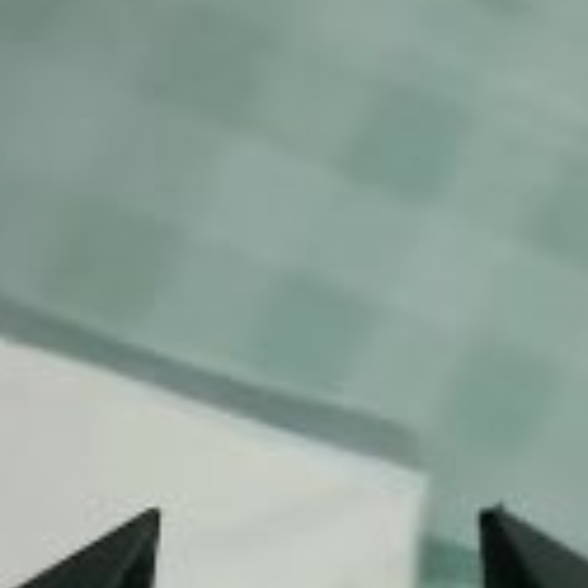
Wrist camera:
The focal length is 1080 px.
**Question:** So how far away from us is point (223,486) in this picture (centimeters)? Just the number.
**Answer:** 40.1

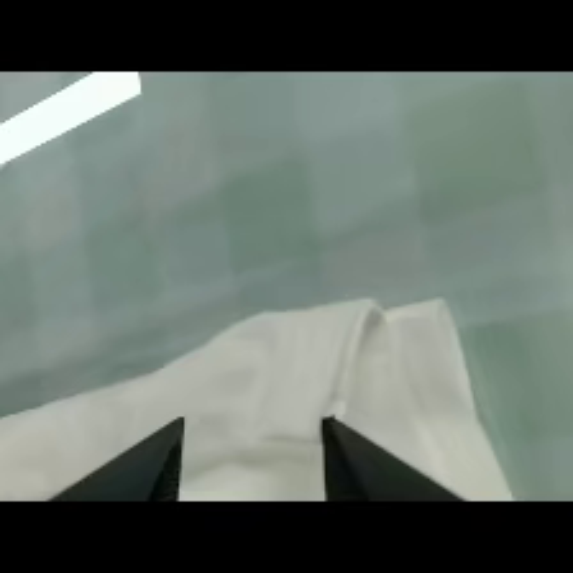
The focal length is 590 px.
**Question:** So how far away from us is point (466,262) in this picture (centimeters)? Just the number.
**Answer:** 20.2

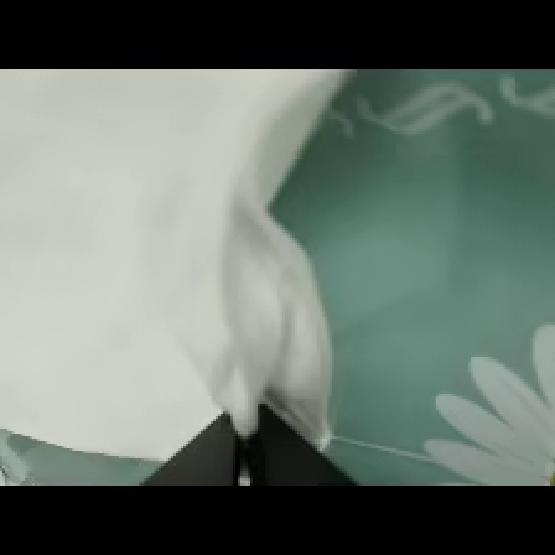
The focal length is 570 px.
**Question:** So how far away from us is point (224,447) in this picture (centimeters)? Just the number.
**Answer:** 15.3

